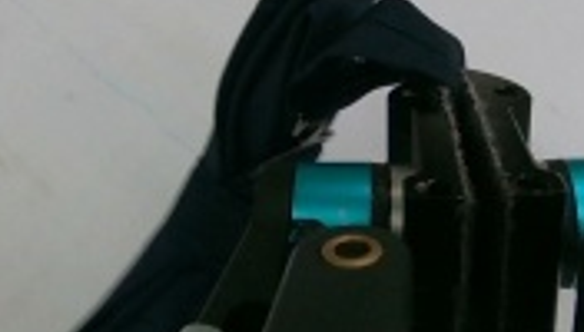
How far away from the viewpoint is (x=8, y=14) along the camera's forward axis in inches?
9.81

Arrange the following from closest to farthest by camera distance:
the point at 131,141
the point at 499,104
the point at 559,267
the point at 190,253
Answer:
the point at 559,267, the point at 499,104, the point at 190,253, the point at 131,141

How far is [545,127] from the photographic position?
20.4 centimetres

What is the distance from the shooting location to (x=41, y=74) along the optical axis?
23.6cm

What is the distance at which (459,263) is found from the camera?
0.081 m

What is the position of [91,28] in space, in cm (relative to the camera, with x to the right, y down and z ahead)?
(-6.5, -4.5, 24.2)

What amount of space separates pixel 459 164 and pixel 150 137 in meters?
0.146

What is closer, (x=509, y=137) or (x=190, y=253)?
(x=509, y=137)

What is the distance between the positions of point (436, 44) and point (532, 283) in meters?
0.055

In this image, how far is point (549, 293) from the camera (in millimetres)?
80

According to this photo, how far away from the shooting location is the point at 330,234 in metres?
0.073

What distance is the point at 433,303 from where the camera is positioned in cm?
8.2

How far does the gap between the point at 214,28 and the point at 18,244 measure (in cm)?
8.6

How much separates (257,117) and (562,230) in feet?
0.228

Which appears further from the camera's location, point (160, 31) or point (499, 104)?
point (160, 31)

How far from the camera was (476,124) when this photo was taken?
3.78 inches

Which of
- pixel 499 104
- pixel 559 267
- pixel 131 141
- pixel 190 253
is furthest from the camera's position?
pixel 131 141

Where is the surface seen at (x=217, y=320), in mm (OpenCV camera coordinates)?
(-7, 15, 72)

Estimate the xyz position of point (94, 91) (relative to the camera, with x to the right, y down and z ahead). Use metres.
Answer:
(-0.060, -0.024, 0.230)

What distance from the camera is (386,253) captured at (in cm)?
6.9

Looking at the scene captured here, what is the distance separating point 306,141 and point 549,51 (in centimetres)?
11.2

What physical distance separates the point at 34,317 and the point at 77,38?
90 millimetres

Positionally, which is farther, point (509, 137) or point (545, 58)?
point (545, 58)
